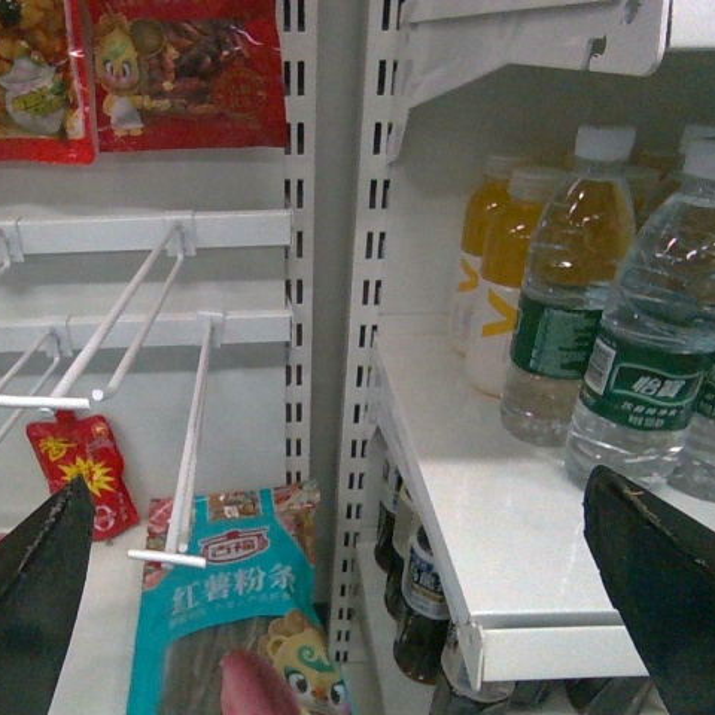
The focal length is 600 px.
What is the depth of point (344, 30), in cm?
48.7
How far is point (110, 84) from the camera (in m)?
0.442
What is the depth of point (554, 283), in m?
0.387
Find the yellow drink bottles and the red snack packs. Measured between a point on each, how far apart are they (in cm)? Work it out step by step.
Yellow drink bottles: at (492, 276), depth ≈ 46.1 cm
Red snack packs: at (186, 67), depth ≈ 42.8 cm
Difference across the image ≈ 27.1 cm
Depth difference = 46.1 - 42.8 = 3.3 cm
Distance = √(difference across the image² + depth difference²) = √(27.1² + 3.3²) = 27.3 cm
